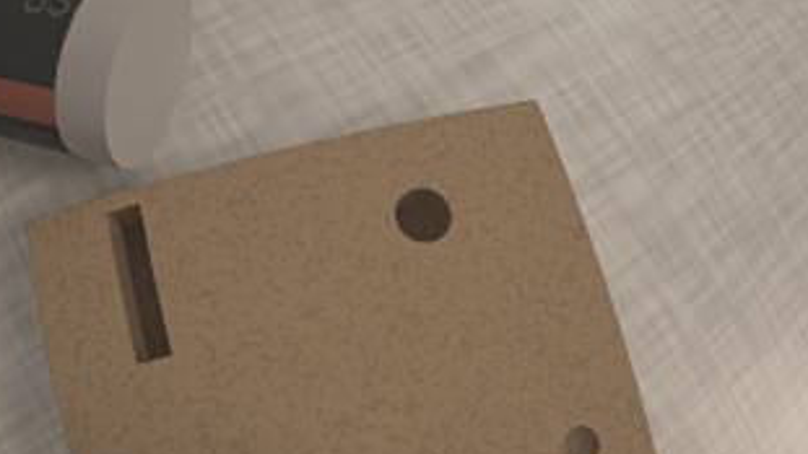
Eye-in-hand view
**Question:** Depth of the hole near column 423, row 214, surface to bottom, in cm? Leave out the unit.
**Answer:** 1.3

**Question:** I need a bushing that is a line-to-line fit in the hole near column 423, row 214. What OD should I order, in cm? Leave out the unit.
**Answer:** 1.6

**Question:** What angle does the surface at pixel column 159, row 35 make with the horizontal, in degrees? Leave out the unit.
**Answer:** 90

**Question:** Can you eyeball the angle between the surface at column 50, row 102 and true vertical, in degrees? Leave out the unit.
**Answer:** 36

